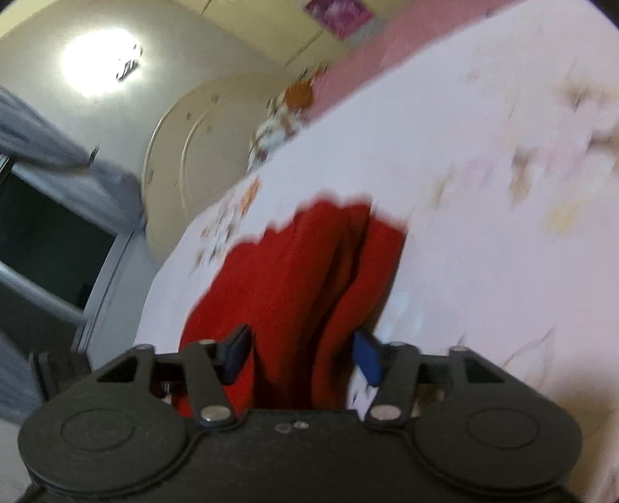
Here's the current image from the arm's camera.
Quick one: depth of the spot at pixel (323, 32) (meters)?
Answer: About 1.80 meters.
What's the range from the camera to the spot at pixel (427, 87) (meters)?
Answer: About 0.22 meters.
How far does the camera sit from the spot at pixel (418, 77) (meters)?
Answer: About 0.24 meters.
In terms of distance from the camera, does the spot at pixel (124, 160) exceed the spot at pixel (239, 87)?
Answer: No.
